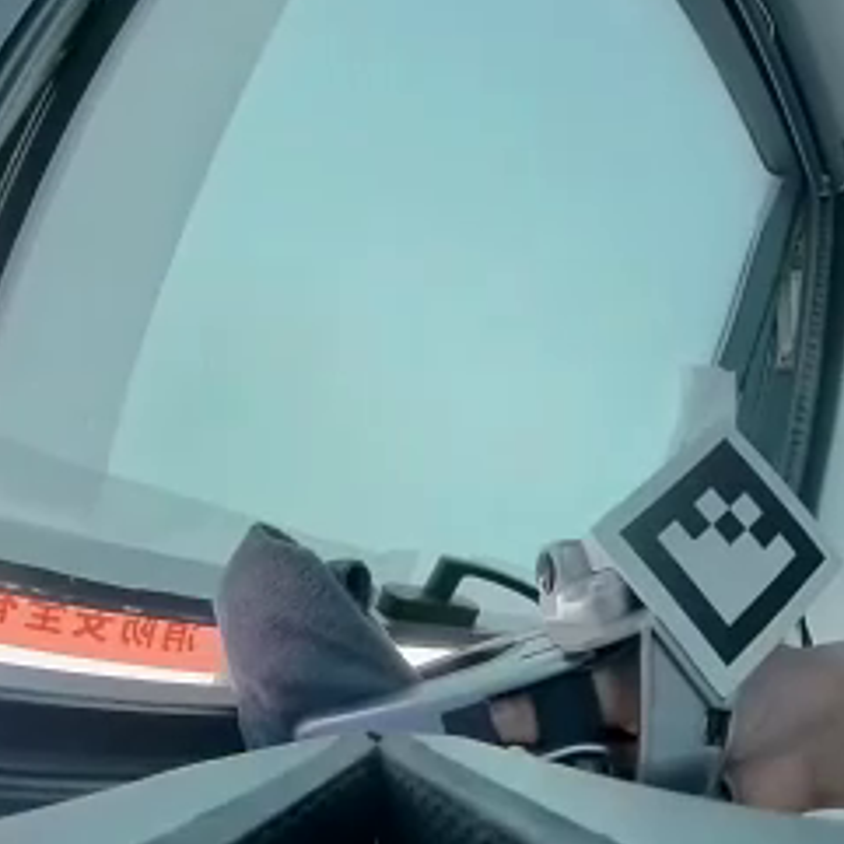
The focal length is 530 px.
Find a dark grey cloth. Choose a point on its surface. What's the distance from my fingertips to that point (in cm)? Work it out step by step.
Where the fingertips would meet: pixel (407, 720), depth ~ 11.0 cm
Dark grey cloth: pixel (302, 635), depth ~ 19.5 cm
Forward = object depth - fingertip depth = 19.5 - 11.0 = 8.5 cm
Right of the fingertips ~ -3.4 cm
Down from the fingertips ~ 0.7 cm
Straight-line distance = sqrt(forward**2 + right**2 + down**2) = sqrt(8.5**2 + (-3.4)**2 + 0.7**2) = 9.2 cm
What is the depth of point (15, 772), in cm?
14.6
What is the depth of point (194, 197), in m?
0.291
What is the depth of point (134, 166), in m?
0.266
